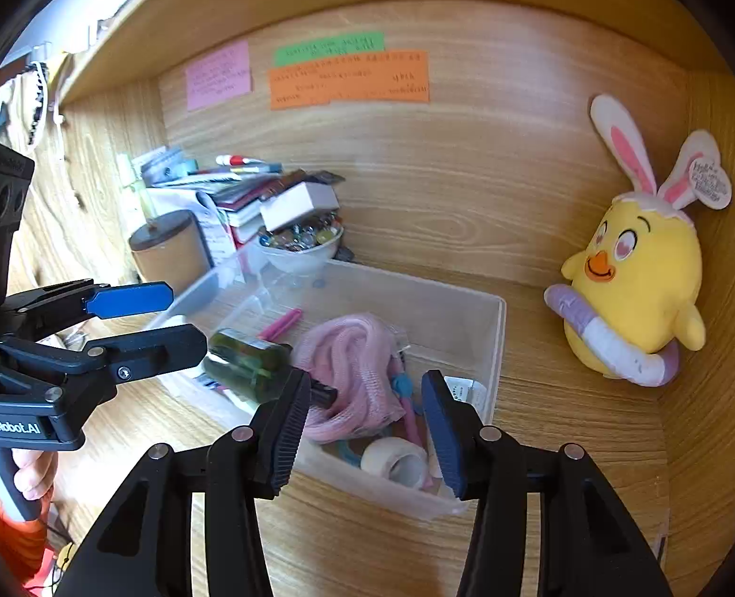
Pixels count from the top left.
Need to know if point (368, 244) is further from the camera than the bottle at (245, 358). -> Yes.
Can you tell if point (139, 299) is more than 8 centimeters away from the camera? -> Yes.
